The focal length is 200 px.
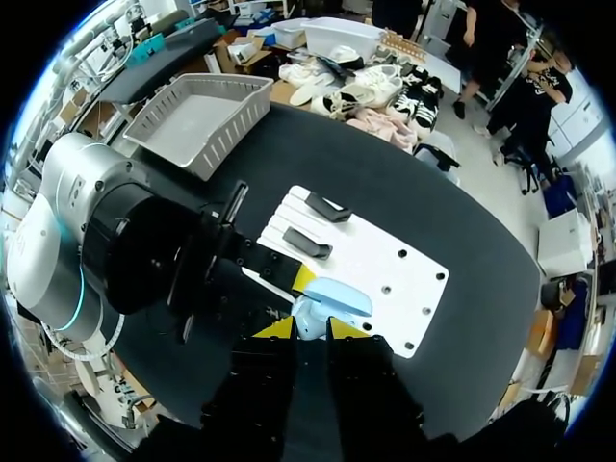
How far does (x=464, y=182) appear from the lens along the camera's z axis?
118.2 cm

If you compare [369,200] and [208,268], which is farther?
[369,200]

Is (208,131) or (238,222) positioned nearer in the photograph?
(238,222)

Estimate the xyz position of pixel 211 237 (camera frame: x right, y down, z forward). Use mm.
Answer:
(-69, -3, 126)

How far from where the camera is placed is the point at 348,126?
1.184ft

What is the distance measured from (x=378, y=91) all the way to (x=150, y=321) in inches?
39.86

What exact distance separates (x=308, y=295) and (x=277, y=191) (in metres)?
0.234

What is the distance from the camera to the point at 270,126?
36.1cm

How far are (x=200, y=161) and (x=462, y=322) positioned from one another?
1.744ft

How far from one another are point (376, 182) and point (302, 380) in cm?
34.6

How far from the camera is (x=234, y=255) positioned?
0.134 metres

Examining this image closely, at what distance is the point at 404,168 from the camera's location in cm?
33.7

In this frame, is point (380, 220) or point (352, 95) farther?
point (352, 95)

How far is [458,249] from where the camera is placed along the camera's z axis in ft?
0.987

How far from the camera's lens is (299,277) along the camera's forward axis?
13.6 centimetres

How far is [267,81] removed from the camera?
30.3 cm

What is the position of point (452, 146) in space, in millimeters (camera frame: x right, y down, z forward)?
(1142, -772, 1228)

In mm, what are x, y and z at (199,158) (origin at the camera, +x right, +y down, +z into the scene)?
(-182, -135, 272)

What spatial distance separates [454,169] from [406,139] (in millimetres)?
1045

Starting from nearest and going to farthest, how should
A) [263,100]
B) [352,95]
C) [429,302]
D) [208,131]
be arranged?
[429,302] → [263,100] → [208,131] → [352,95]

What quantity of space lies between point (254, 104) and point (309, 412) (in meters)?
0.553

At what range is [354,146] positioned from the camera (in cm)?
34.7

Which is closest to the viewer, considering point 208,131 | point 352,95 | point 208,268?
point 208,268
